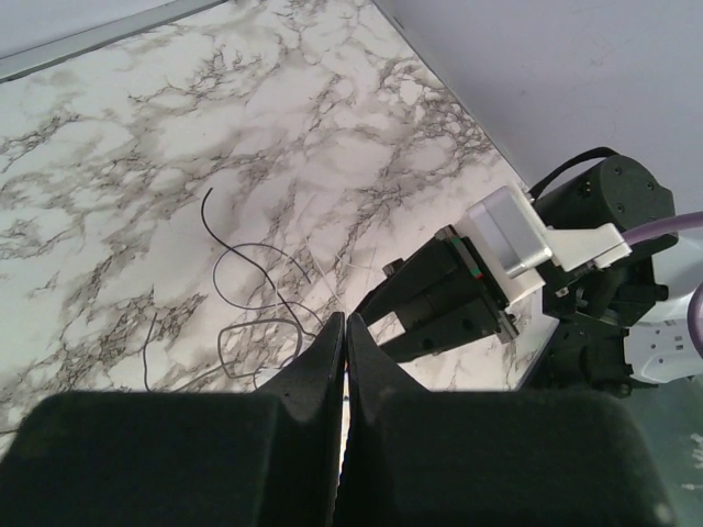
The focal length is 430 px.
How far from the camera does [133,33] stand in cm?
55.3

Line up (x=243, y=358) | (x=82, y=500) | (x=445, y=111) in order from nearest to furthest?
1. (x=82, y=500)
2. (x=243, y=358)
3. (x=445, y=111)

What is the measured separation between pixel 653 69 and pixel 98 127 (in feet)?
2.489

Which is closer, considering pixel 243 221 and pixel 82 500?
pixel 82 500

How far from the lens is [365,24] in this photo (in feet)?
2.404

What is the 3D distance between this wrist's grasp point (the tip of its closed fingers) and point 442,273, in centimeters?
12.9

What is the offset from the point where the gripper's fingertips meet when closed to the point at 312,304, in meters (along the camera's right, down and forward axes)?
(-0.042, 0.032, 0.390)

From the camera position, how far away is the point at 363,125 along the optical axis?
2.171 ft

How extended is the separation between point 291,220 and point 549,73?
0.513 metres

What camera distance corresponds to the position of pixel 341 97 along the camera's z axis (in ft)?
2.166

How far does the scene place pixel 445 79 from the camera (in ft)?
2.626

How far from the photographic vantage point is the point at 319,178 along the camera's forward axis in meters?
0.600

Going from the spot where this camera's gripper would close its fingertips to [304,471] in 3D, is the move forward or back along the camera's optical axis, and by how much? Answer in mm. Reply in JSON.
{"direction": "back", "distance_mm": 96}

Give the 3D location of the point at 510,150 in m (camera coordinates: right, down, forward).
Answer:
(0.315, -0.226, 0.848)

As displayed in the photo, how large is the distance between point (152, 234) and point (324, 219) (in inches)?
8.49

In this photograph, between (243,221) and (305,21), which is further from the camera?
(305,21)

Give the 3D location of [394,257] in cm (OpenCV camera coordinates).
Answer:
(6.2, -1.1, 61.4)

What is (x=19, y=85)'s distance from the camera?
0.473m

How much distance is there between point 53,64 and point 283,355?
1.426ft

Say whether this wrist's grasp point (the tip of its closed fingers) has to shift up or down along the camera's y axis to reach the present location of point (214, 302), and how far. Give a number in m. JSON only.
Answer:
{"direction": "down", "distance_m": 0.025}

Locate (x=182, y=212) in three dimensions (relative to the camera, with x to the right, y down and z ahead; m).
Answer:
(-0.199, -0.062, 0.507)

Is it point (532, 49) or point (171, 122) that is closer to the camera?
point (171, 122)

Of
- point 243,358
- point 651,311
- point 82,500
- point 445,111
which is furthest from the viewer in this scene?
point 445,111

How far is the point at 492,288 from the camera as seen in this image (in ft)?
0.836

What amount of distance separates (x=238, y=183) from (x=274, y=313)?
0.172 m

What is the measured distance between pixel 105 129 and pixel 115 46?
120 millimetres

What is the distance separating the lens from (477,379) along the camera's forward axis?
2.001 feet
